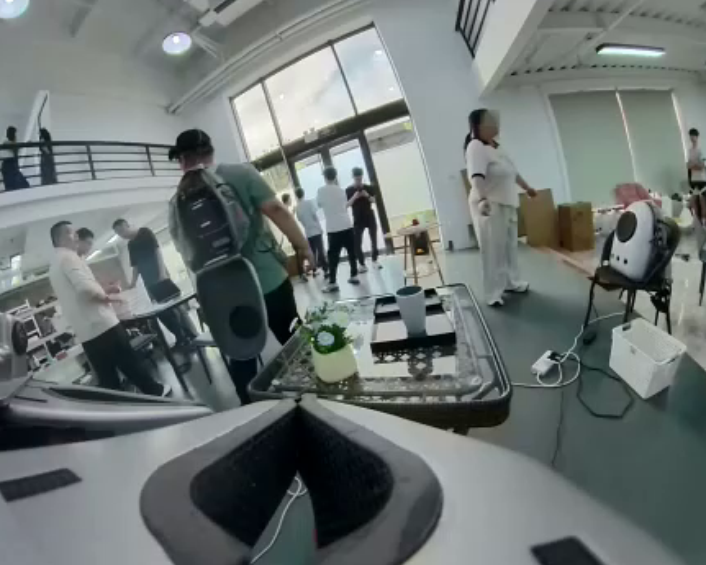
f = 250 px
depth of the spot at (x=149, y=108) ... 336 centimetres
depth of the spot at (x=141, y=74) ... 302 centimetres
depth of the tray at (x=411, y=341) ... 64 centimetres
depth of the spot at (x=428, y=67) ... 341 centimetres
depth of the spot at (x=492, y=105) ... 337 centimetres
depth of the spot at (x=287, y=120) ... 435 centimetres
